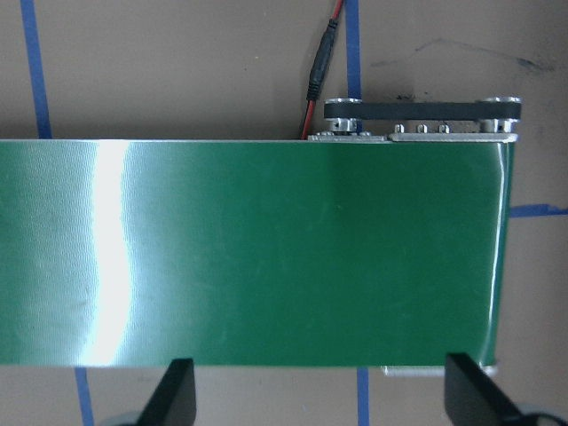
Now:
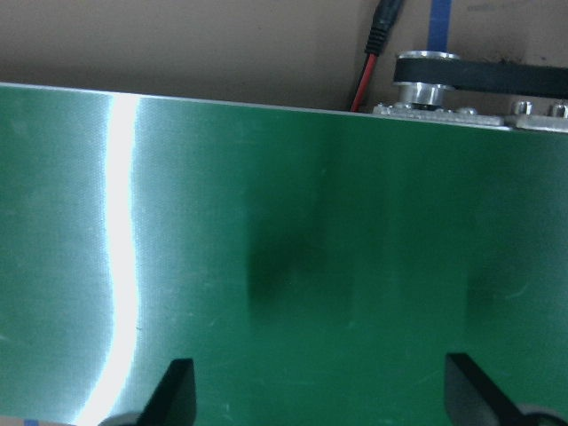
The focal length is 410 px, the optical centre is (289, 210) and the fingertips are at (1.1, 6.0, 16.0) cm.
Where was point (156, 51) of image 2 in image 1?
[165, 108]
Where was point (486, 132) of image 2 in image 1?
[376, 146]
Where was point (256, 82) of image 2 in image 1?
[235, 124]
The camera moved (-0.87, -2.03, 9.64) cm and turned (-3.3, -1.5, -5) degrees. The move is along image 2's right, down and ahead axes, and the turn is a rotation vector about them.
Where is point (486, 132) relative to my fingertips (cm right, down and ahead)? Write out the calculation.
Same point in image 1: (376, 146)
Lens distortion: small
Corrected for the turn = (376, 146) rotated by (3.3, 1.5, 5) degrees = (395, 130)
Shift in x = 395 - 486 = -91 px
Pixels from centre = 395 - 289 = 106 px
Depth = (focal length * move right - pixels from centre * move ahead) / shift = (410 * (-0.87) - 106 * 9.64) / (-91) = (-356.7 - 1021.84) / (-91) = -1378.54 / (-91) = 15.1 cm
Right of the camera = (x - centre x) * depth / focal length = (486 - 289) * 15.1 / 410 = 7.3 cm
Down from the camera = (y - centre y) * depth / focal length = (132 - 210) * 15.1 / 410 = -2.9 cm
From the fingertips = (right, down, depth) - fingertips = (7.3, -2.9, 15.1) - (1.1, 6.0, 16.0) = (6.2, -8.9, -0.9) cm
Between the fingers? no
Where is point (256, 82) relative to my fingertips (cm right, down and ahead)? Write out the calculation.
Same point in image 1: (235, 124)
Lens distortion: small
Corrected for the turn = (235, 124) rotated by (3.3, 1.5, 5) degrees = (254, 95)
Shift in y = 95 - 82 = 13 px
Pixels from centre = 95 - 210 = -115 px
Depth = (focal length * move down - pixels from centre * move ahead) / shift = (410 * (-2.03) - (-115) * 9.64) / 13 = (-832.3 - (-1108.6)) / 13 = 276.3 / 13 = 21.3 cm
Right of the camera = (x - centre x) * depth / focal length = (256 - 289) * 21.3 / 410 = -1.7 cm
Down from the camera = (y - centre y) * depth / focal length = (82 - 210) * 21.3 / 410 = -6.6 cm
From the fingertips = (right, down, depth) - fingertips = (-1.7, -6.6, 21.3) - (1.1, 6.0, 16.0) = (-2.8, -12.6, 5.3) cm
Between the fingers? no
